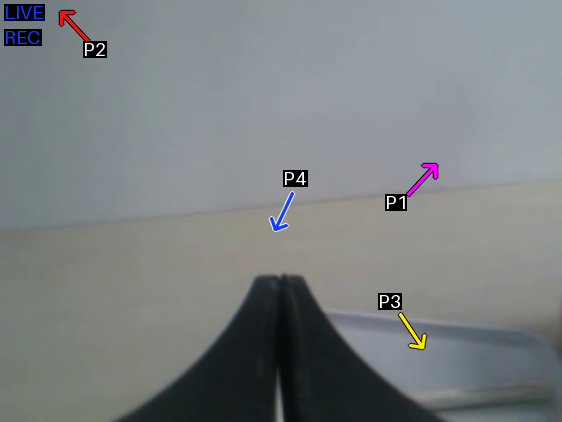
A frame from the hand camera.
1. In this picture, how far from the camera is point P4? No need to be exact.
0.65 m
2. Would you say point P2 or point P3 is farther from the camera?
point P2
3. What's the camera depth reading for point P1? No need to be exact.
0.73 m
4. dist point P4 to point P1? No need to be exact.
0.30 m
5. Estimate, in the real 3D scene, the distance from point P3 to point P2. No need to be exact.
0.57 m
